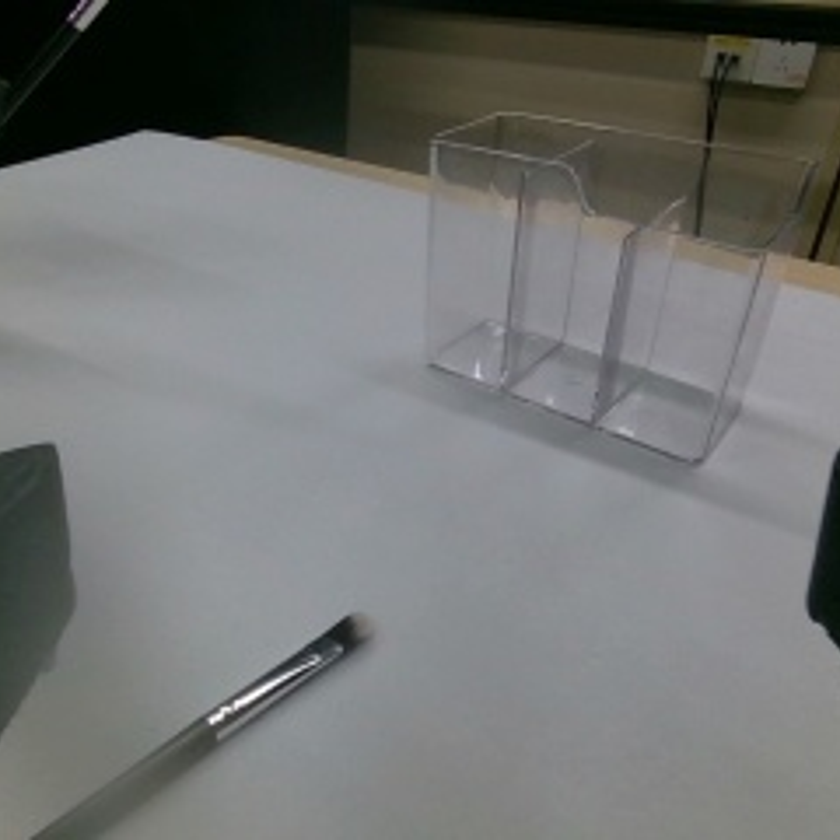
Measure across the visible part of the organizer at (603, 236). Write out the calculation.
Real size: about 11.3 cm
Edge pixels: (548, 408), (631, 130)
Size in pixels = sqrt((631 - 548)^2 + (408 - 130)^2) = 290 px
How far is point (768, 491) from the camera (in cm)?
27.1
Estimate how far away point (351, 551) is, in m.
0.248
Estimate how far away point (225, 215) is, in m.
0.515
